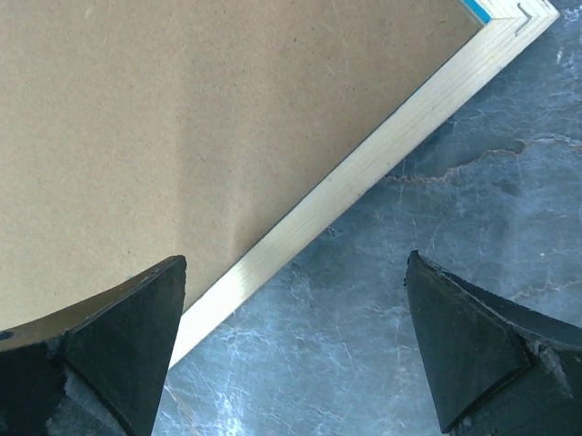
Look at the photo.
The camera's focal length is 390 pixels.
### After going 3 centimetres forward, am I still short of the hardboard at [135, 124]?
A. Yes B. No
A

### You're trying to reach the hardboard. Move left or right?
A. left B. right
A

